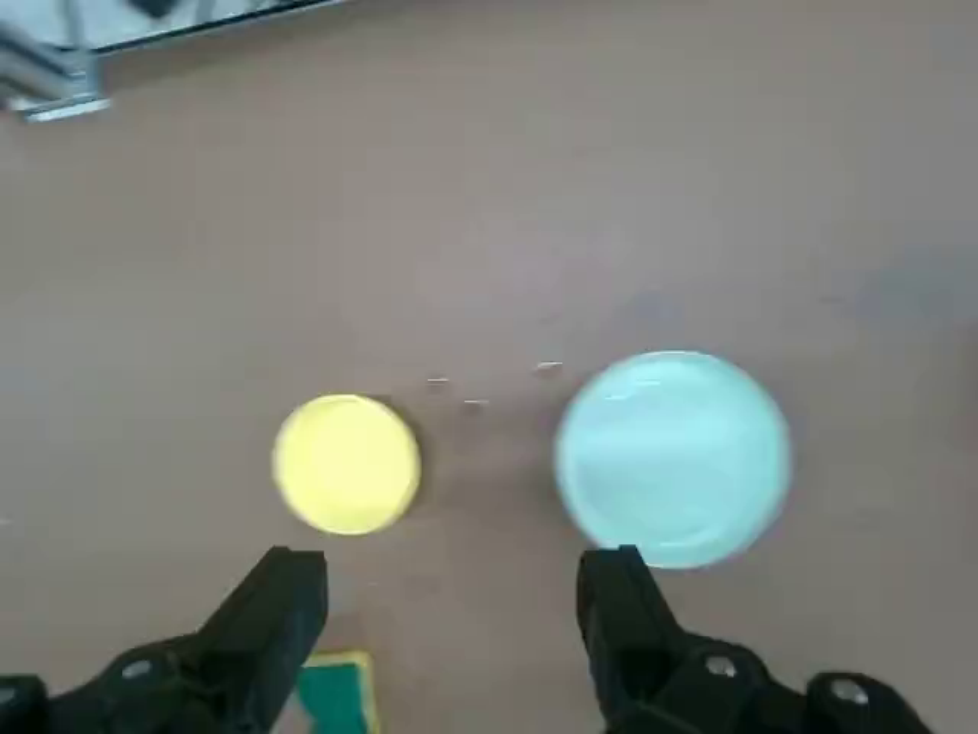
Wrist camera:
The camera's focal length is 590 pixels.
(1) What would you say the width of the pale blue-green IKEA plate at x=674, y=457 is?
Solution: 0.193 metres
(2) With the gripper opened to 0.08 metres, will the small yellow dish at x=344, y=457 fit between the fingers?
Solution: no
(3) How far away from the viewer does the pale blue-green IKEA plate at x=674, y=457 sit?
Solution: 0.503 metres
